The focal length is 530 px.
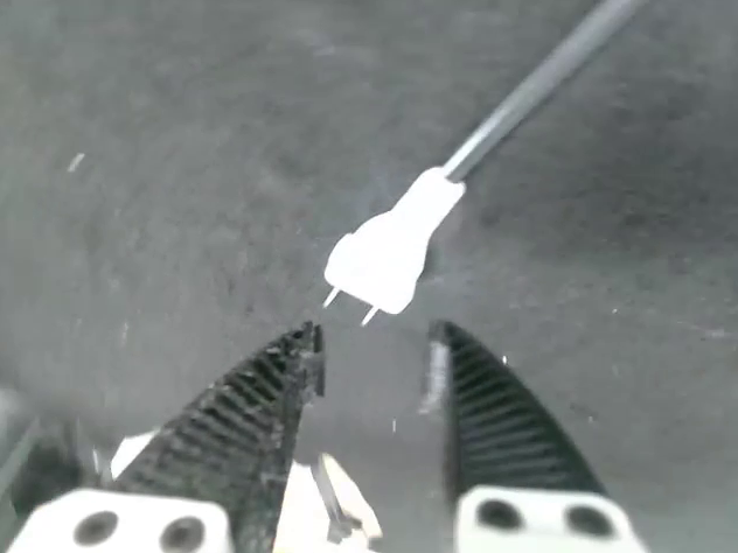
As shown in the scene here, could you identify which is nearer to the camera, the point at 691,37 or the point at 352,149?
the point at 691,37

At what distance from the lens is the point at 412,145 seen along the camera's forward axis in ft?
0.42

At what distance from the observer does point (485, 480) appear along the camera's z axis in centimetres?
8.5

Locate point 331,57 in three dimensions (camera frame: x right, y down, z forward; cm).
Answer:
(-0.8, -4.8, 11.7)

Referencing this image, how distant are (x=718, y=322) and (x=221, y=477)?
13.9 centimetres

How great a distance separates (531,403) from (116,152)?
4.82 inches

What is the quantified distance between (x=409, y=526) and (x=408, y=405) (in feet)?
0.35

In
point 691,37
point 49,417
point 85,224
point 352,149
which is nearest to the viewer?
point 691,37

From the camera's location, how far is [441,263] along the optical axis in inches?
5.98

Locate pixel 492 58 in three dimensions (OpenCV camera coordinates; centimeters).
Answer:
(2.6, -4.6, 11.1)

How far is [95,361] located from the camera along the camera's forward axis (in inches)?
8.54

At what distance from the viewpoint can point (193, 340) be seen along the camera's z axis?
196mm

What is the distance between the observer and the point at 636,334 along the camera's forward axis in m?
0.16

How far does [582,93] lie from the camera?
0.372ft

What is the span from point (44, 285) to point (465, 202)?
151 mm

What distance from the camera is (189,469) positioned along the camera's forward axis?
0.282 feet

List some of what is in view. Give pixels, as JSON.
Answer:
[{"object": "grey cable", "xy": [543, 78]}]

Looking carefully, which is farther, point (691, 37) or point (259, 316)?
point (259, 316)
